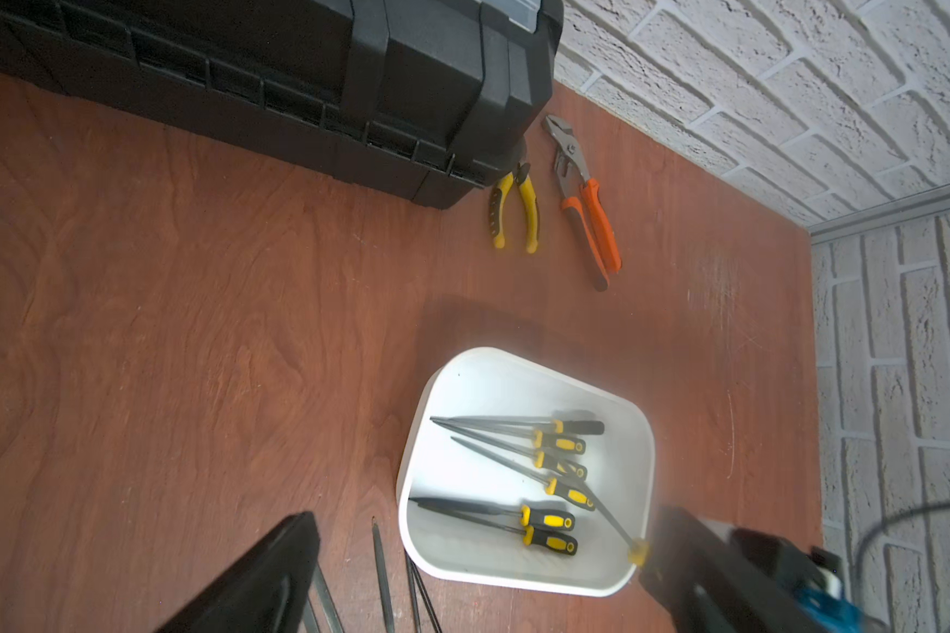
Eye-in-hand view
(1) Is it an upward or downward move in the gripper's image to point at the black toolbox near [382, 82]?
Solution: up
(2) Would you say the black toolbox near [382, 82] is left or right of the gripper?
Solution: left
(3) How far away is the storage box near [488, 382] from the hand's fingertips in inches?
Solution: approximately 10.8 inches
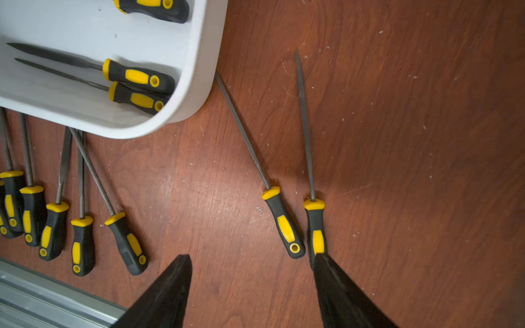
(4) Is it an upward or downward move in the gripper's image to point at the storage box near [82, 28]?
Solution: up
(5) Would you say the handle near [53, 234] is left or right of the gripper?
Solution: left
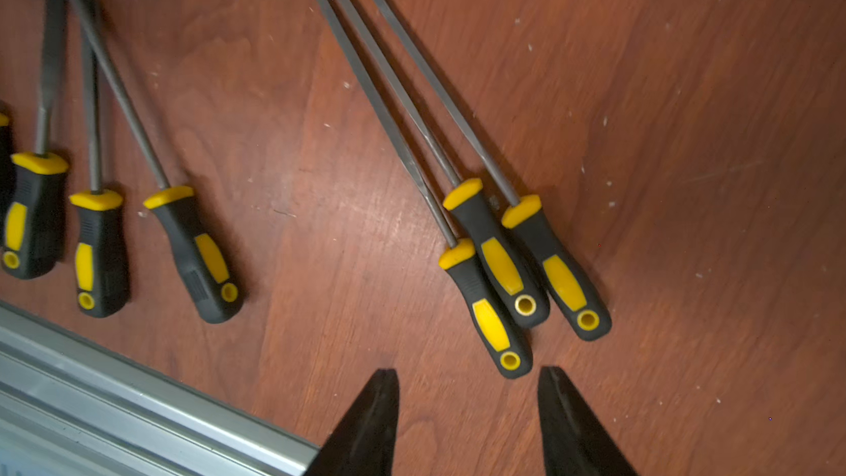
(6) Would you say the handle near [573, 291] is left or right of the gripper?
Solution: right
